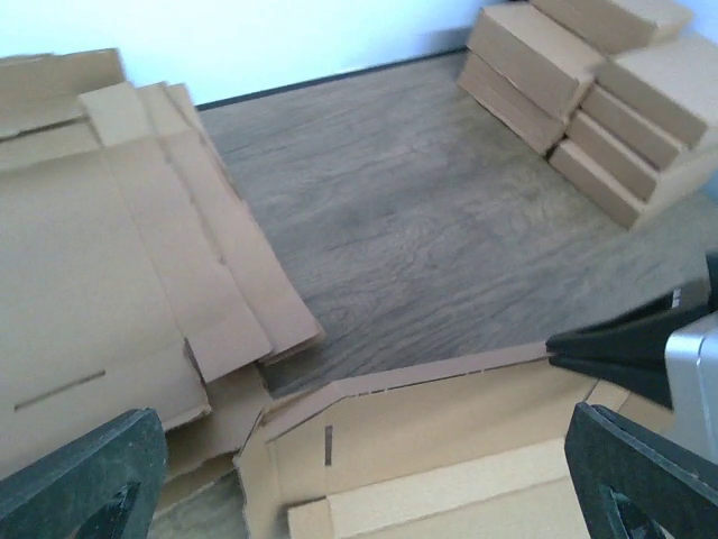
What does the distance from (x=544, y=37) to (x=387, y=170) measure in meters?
0.281

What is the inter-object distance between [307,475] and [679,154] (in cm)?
50.0

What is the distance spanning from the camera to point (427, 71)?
0.679 meters

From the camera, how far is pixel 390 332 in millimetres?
401

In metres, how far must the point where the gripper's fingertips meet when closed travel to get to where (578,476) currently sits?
0.045

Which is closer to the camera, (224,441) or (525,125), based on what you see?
(224,441)

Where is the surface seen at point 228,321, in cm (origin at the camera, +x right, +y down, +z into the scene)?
(-11.4, 4.1, 37.0)

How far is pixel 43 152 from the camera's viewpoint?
444 millimetres

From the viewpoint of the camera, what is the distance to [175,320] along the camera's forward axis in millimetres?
366

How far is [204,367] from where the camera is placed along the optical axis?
1.093ft

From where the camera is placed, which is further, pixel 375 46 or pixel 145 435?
pixel 375 46

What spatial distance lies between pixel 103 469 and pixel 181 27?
539 mm

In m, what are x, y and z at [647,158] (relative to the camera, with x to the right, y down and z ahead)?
(0.329, -0.132, 0.503)

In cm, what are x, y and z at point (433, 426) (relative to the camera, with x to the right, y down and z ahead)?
(4.3, 9.3, 26.9)

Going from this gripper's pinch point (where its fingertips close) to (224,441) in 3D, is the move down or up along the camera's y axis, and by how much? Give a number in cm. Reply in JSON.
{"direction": "down", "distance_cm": 7.6}

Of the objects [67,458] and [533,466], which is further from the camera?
[533,466]

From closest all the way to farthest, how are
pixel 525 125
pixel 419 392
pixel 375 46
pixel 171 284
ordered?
1. pixel 419 392
2. pixel 171 284
3. pixel 525 125
4. pixel 375 46

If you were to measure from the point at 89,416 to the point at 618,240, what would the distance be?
562mm

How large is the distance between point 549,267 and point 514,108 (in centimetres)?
25.1

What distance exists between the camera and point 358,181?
510 millimetres

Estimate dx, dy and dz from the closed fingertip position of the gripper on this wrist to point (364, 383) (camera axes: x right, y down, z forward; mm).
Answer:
(0, 20, 123)

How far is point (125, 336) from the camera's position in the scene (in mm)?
351

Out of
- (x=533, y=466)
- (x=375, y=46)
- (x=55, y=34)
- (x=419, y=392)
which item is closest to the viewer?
(x=419, y=392)

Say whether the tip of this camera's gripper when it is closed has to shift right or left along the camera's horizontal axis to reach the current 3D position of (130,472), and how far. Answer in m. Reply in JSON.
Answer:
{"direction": "left", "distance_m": 0.044}

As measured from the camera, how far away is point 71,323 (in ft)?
1.146

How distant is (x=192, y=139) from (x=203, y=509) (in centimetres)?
37.9

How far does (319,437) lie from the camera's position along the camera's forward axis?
0.241m
